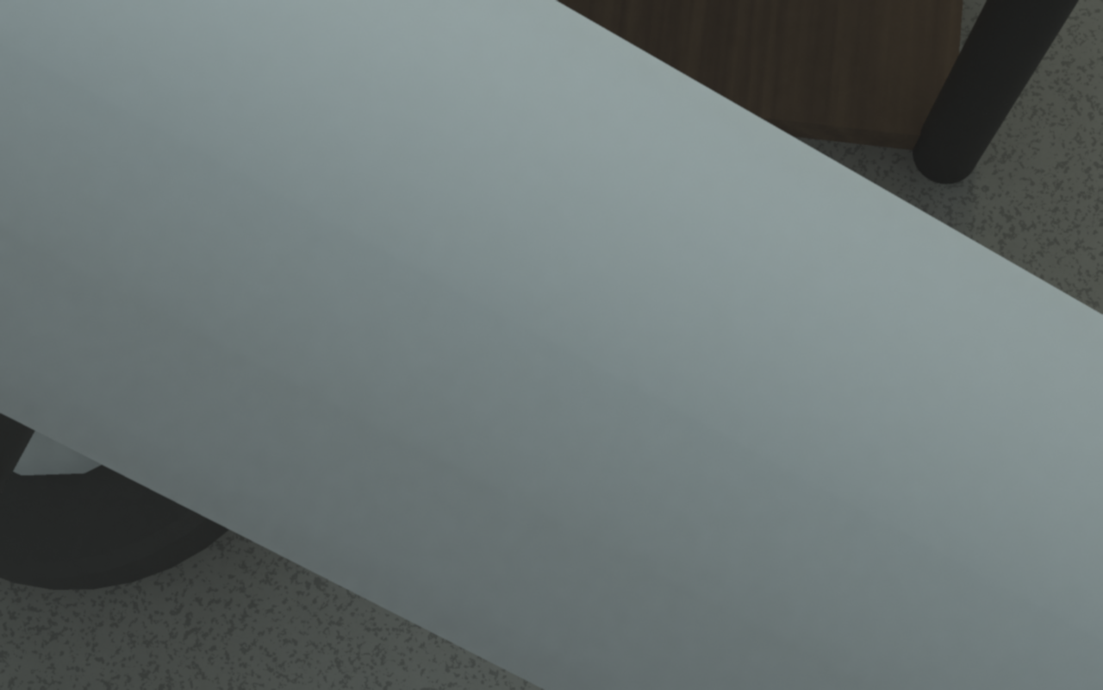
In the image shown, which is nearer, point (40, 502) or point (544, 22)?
point (544, 22)

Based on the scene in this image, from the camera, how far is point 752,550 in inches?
7.77

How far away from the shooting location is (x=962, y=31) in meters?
0.562

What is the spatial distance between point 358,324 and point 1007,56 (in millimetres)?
311

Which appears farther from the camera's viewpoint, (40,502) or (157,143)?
(40,502)

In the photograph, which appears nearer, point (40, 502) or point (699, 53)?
point (40, 502)

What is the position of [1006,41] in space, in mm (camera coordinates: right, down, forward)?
(118, -79, 451)

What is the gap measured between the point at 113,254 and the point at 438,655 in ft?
1.121

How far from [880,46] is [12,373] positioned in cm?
39.8

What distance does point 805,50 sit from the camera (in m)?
0.548

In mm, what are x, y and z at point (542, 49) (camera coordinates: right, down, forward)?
(-1, -34, 203)

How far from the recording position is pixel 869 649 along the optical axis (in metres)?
0.201

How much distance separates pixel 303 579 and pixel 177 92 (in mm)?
350

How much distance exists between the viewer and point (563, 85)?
0.201 m

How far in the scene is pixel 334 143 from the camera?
188 mm

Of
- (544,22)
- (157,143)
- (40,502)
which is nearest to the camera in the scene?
(157,143)

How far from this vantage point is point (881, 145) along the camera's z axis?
1.809 ft

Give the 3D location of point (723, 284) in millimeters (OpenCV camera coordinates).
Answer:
(19, -7, 197)

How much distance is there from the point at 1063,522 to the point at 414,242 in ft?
0.270

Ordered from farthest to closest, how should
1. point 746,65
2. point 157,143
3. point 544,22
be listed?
point 746,65
point 544,22
point 157,143

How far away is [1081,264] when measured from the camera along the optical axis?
0.541 meters

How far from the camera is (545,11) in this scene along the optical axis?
214mm

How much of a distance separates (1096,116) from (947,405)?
384 millimetres
